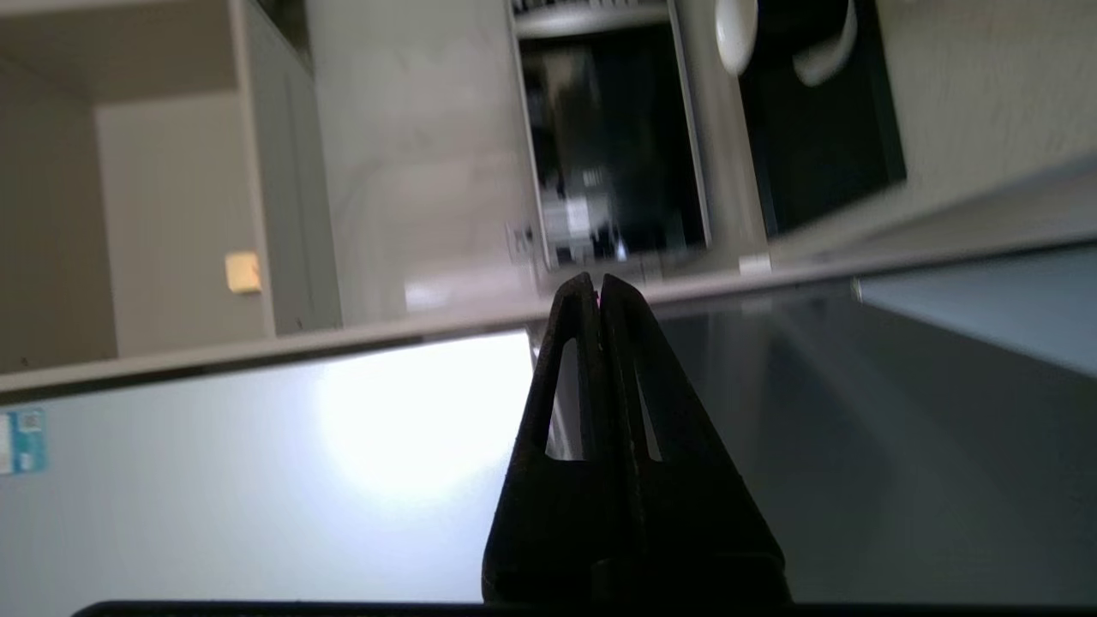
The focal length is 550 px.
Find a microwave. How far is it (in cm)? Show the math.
Pixel: (622, 208)
Endpoints: (528, 137), (692, 114)
Apparent size = sqrt((692 - 528)**2 + (137 - 114)**2) = 166 px
Real size ~ 26.8 cm
Depth = focal length * real size / apparent size = 550 * 26.8 / 166 = 88.8 cm
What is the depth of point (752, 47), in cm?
49.8
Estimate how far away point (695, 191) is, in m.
0.887
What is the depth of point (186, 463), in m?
0.606
